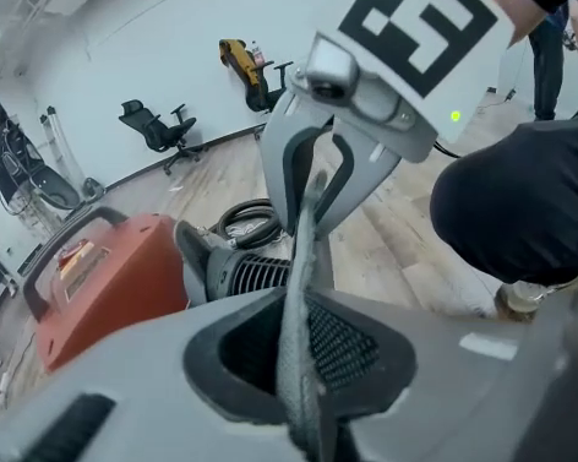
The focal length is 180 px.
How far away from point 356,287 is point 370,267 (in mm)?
81

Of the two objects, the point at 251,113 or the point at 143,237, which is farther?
the point at 251,113

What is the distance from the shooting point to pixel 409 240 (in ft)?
1.908

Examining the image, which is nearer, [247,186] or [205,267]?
[205,267]

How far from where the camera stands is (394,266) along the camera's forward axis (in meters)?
0.537

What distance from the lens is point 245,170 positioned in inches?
52.96

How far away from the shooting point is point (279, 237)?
0.729 metres

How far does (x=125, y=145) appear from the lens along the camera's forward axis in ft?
7.040

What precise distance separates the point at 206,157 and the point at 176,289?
2.220 metres

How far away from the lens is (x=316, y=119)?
11.2 centimetres

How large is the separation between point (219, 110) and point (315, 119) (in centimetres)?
263.5

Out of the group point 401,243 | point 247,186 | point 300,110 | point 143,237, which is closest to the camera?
point 300,110

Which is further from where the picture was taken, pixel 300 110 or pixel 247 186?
pixel 247 186

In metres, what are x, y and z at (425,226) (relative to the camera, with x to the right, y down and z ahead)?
(0.506, -0.001, 0.604)

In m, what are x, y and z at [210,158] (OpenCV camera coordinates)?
(-0.902, -0.796, 1.883)

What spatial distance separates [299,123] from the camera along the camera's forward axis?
0.116 metres

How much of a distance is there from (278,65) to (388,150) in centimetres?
255.8

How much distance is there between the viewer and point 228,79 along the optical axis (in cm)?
177.6

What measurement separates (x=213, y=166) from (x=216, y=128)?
1.011m

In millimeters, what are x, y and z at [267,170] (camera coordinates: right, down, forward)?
(-17, -48, 143)

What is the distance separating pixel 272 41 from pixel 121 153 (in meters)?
2.884

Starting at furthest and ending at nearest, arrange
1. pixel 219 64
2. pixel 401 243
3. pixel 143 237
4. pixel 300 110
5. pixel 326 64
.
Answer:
pixel 219 64 > pixel 401 243 > pixel 143 237 > pixel 300 110 > pixel 326 64

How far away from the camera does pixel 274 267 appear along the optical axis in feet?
0.513
